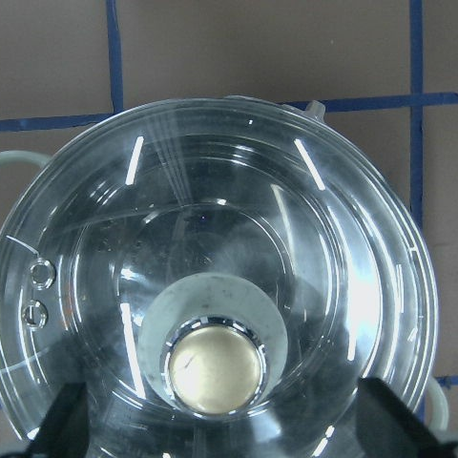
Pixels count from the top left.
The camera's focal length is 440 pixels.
Operator: What vertical offset, in the gripper frame, lies between the lid near column 159, row 247 and the gripper's approach axis?
Robot: up by 37 millimetres
Operator: Lateral offset direction of the lid near column 159, row 247 relative to the TCP: left or right?
Robot: left
Operator: Along the tool's pointing axis, how far past the tip is the lid near column 159, row 247?
Robot: 114 millimetres
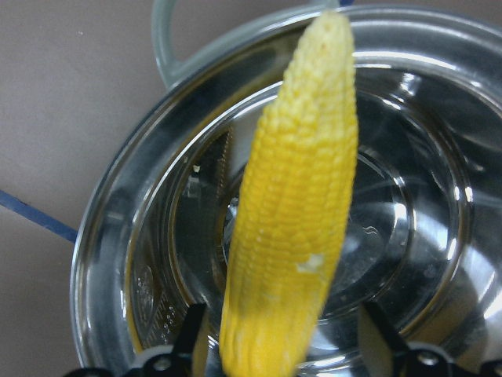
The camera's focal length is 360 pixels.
Operator: What vertical offset, in the gripper frame, lies between the corn near column 288, row 235 and the gripper's approach axis?
Robot: up by 41 millimetres
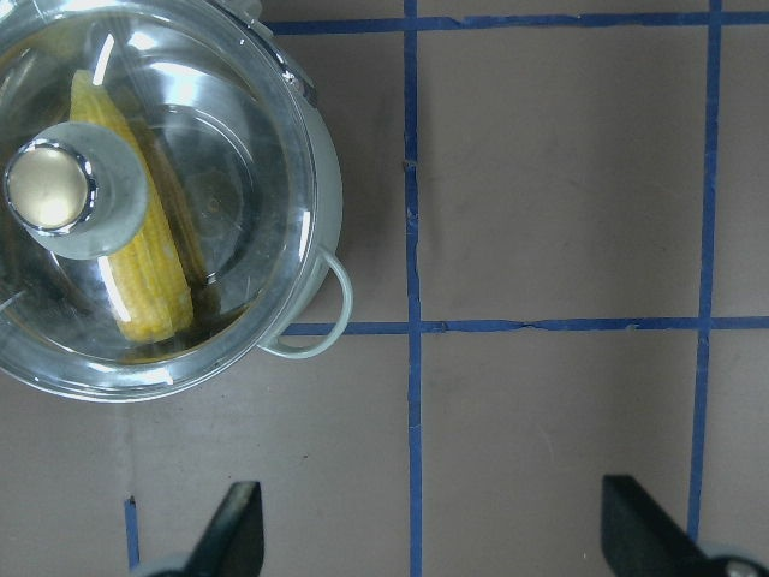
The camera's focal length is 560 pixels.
Operator: What vertical offset, in the gripper frame, lies between the corn near column 145, row 281 and the gripper's approach axis?
Robot: up by 45 millimetres
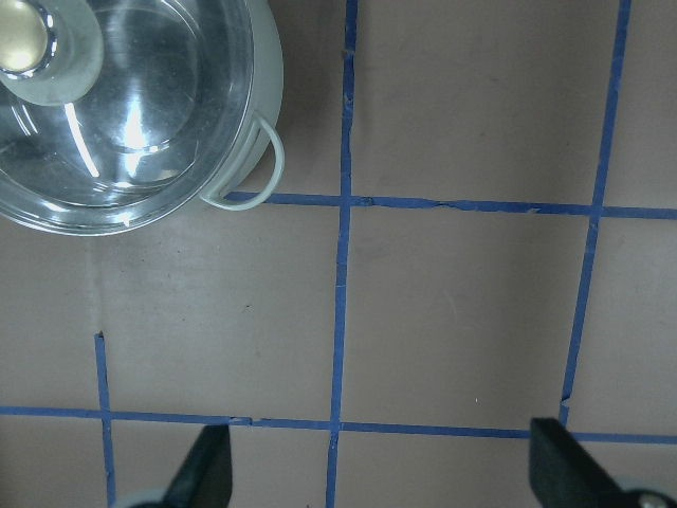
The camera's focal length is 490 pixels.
Operator: What vertical offset, in the gripper frame, lies between the metal knob near column 24, row 36 and the gripper's approach axis?
Robot: up by 164 millimetres
